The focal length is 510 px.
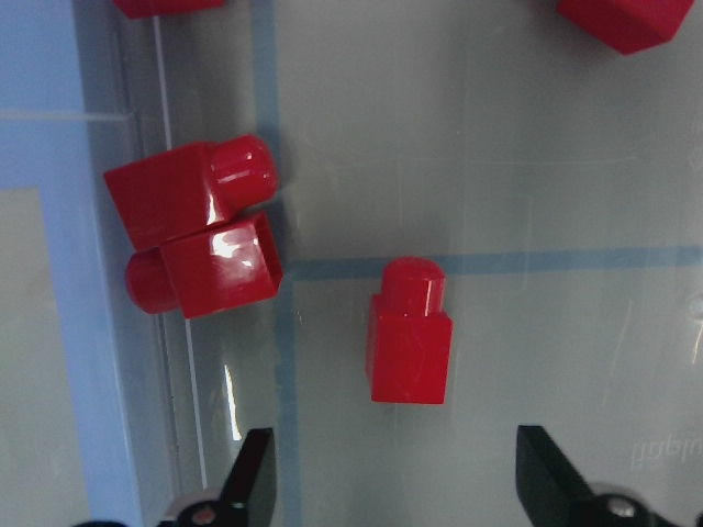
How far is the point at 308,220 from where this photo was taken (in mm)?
228

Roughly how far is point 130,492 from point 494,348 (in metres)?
0.181

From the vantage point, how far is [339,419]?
252mm

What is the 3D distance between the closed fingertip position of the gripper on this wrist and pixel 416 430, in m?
0.102

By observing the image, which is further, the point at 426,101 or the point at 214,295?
the point at 426,101

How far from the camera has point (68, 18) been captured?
0.578ft

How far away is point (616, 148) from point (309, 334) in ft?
0.542

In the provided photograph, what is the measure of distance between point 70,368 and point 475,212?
185 mm

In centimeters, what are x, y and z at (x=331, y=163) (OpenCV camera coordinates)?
(-1.1, -4.4, 22.2)

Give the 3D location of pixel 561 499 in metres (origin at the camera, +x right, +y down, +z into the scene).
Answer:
(0.047, 0.054, 0.115)

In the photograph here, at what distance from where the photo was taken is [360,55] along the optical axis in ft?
0.698

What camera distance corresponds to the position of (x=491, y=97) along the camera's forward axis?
0.221 meters

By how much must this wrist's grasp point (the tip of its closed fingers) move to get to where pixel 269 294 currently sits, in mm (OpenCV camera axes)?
(-45, -46, 36)

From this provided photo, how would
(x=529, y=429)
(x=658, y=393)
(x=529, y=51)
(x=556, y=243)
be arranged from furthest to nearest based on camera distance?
(x=658, y=393)
(x=556, y=243)
(x=529, y=51)
(x=529, y=429)

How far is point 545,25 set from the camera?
21.5 centimetres

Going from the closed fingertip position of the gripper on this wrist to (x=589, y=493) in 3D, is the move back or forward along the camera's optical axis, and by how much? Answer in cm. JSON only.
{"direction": "back", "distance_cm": 4.7}

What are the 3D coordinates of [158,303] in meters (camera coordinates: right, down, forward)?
(-0.077, 0.016, 0.199)

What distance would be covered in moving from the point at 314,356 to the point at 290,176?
86mm

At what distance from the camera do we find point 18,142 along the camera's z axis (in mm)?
183

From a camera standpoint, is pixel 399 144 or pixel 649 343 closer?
pixel 399 144

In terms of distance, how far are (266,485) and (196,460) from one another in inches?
5.34

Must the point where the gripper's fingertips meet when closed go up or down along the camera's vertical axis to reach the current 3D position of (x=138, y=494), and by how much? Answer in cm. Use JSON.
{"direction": "down", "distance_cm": 4.6}

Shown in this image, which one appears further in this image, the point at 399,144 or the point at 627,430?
the point at 627,430

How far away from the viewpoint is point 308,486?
0.852 ft

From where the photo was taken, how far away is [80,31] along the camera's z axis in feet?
0.595

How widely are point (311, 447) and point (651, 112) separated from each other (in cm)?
22.5

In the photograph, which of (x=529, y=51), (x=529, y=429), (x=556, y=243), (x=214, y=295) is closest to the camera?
(x=529, y=429)
